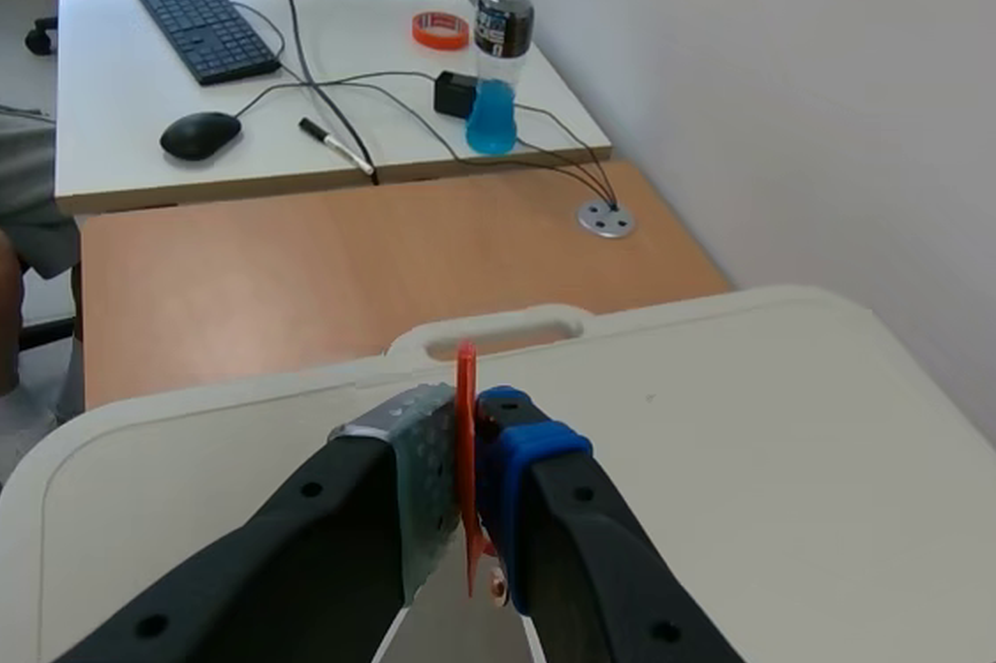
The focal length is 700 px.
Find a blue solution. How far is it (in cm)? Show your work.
Location: (492, 128)
Edge pixels: (491, 80), (491, 154)
Span in the image = 154 - 80 = 74 px
Actual span: about 9.2 cm
Depth = focal length * actual span / span in the image = 700 * 9.2 / 74 = 87.0 cm
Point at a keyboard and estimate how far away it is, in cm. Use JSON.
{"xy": [220, 48], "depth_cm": 96.0}
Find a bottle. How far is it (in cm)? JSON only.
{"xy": [503, 25], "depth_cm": 79.5}
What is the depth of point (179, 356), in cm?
65.6
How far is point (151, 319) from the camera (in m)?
0.677
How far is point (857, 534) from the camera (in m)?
0.383
